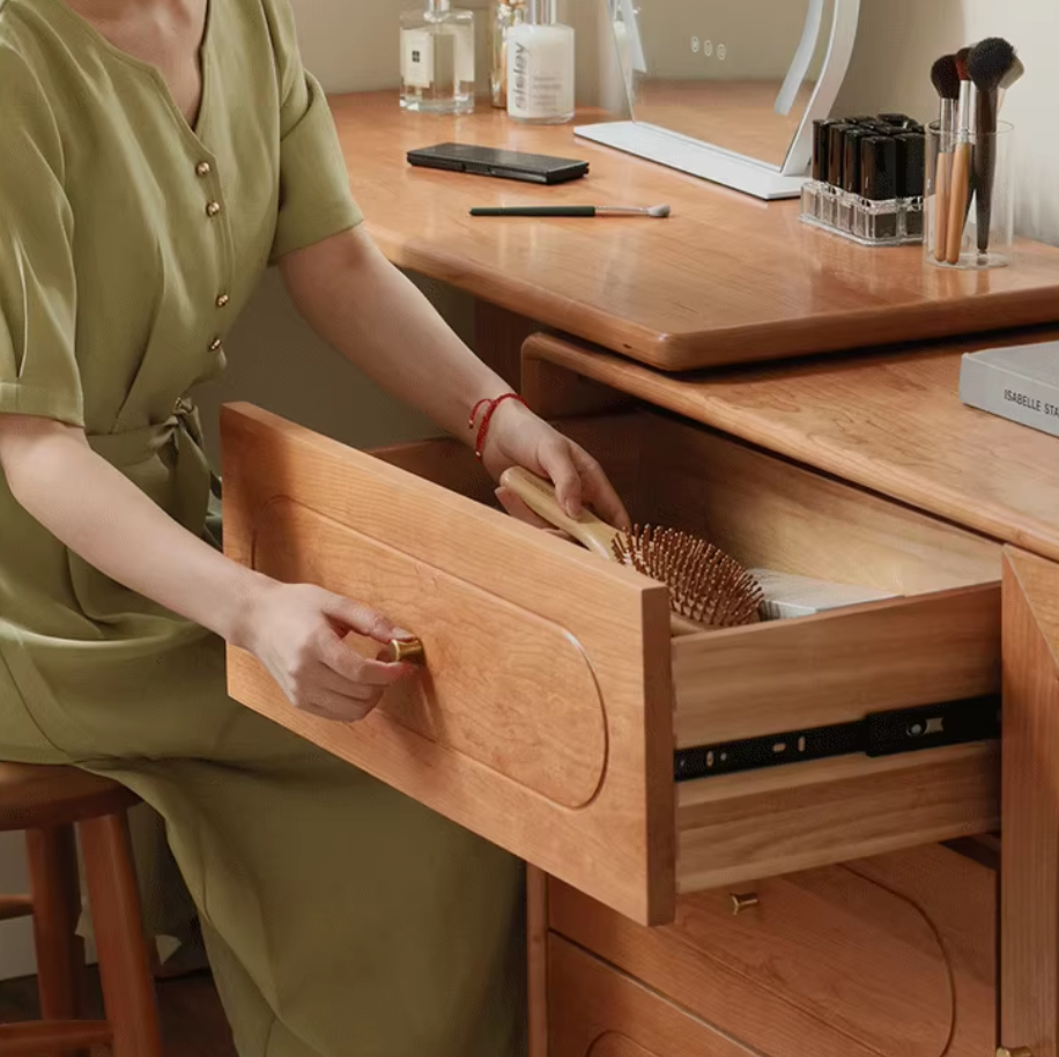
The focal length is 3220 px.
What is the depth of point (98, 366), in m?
2.50
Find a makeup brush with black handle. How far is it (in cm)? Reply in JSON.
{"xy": [990, 86], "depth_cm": 258.2}
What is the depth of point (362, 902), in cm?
258.9
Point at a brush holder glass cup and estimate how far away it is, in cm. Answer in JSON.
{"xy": [969, 199], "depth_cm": 263.8}
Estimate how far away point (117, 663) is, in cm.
248.4
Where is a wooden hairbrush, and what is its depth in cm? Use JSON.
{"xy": [656, 559], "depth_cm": 230.3}
